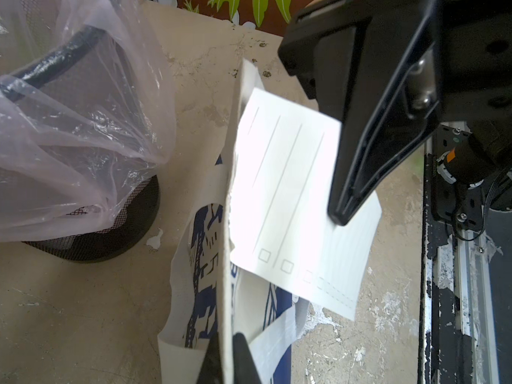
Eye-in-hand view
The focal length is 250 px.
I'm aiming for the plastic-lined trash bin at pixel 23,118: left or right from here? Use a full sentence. The side of the gripper that the plastic-lined trash bin at pixel 23,118 is on is the left.
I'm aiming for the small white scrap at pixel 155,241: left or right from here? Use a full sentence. The side of the gripper that the small white scrap at pixel 155,241 is on is the left.
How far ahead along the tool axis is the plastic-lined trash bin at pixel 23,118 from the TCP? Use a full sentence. Projected onto the approach axis, the distance from the fingertips to the plastic-lined trash bin at pixel 23,118 comes to 67 millimetres.
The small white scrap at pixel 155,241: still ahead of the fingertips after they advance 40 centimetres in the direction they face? No
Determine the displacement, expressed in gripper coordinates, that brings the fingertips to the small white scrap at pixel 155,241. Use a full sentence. The TCP reaches the small white scrap at pixel 155,241 after a tool-frame translation of 106 millimetres to the left, 122 millimetres down and 248 millimetres forward.
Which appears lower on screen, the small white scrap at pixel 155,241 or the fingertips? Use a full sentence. The fingertips are lower in the picture.
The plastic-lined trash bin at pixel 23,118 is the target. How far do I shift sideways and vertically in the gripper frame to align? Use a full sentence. The sideways and vertical offset from the gripper's axis to the plastic-lined trash bin at pixel 23,118 is 101 millimetres to the left and 69 millimetres up.
